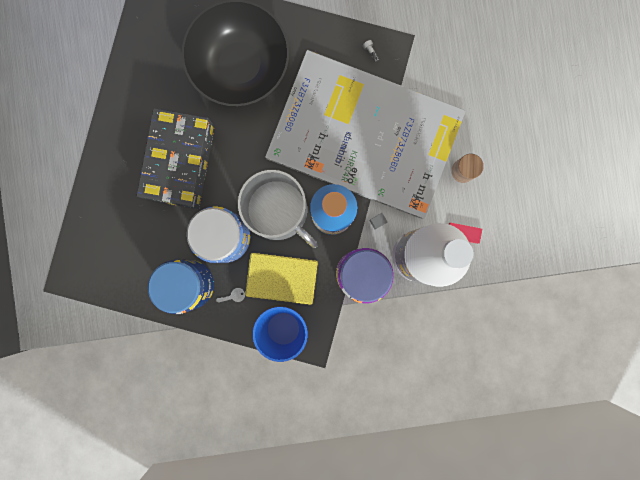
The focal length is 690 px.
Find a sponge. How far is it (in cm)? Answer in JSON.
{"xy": [281, 278], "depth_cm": 97.0}
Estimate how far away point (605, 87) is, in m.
1.016
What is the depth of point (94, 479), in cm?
163.8
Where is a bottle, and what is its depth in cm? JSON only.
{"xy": [433, 255], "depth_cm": 77.1}
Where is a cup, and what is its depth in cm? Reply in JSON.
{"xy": [280, 334], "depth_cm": 100.0}
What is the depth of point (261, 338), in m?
0.954
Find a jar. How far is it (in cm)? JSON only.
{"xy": [365, 275], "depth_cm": 85.3}
